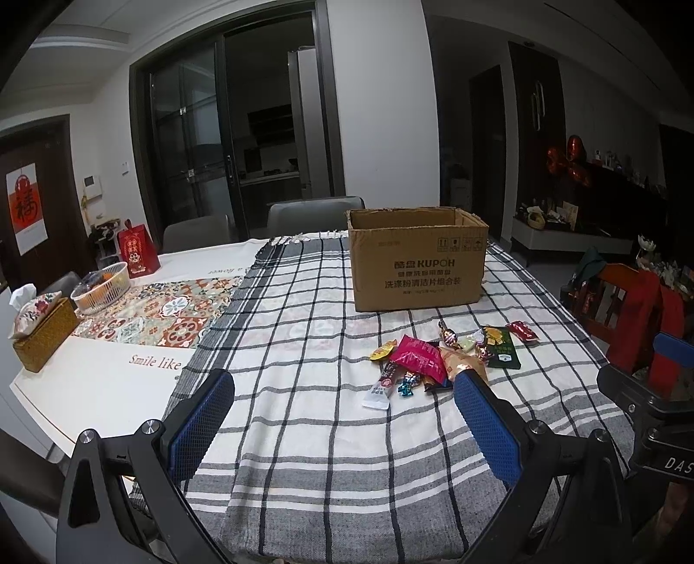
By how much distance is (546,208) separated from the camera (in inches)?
78.56

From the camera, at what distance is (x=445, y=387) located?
0.973 ft

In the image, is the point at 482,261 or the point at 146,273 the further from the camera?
the point at 146,273

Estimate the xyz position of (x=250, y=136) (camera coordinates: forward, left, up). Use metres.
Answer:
(3.182, 1.346, 2.272)

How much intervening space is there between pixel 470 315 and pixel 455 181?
341.8 cm

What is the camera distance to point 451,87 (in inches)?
103.32

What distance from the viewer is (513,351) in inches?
12.72

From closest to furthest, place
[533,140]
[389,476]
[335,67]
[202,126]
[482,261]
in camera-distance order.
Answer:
1. [389,476]
2. [482,261]
3. [335,67]
4. [202,126]
5. [533,140]

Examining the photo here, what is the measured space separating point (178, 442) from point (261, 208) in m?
3.78

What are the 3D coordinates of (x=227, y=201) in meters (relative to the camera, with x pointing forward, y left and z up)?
(1.693, 0.825, 0.665)

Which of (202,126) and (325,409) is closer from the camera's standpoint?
(325,409)

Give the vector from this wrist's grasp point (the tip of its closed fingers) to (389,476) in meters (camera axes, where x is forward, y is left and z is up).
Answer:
(0.087, -0.045, -0.145)

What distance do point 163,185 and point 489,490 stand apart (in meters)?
2.35

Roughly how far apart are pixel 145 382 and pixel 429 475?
17.24 inches

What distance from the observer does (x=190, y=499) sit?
18.6cm

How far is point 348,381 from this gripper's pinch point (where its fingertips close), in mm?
217

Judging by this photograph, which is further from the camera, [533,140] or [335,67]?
[533,140]

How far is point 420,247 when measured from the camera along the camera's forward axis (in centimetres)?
39.6

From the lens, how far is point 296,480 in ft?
0.72

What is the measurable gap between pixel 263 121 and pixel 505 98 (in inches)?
121.04

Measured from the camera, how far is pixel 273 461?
240 mm

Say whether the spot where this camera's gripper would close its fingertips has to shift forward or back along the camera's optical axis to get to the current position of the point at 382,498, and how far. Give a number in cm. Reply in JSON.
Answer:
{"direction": "forward", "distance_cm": 6.6}

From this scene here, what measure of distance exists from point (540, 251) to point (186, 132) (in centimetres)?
322.8

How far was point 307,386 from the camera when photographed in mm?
334

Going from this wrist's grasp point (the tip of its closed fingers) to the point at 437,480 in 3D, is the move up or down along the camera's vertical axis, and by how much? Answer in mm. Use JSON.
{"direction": "down", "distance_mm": 147}

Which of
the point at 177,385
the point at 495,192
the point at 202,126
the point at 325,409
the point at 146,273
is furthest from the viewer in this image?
the point at 495,192

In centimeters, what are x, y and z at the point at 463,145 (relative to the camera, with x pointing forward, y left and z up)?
(301.2, -166.8, 206.6)
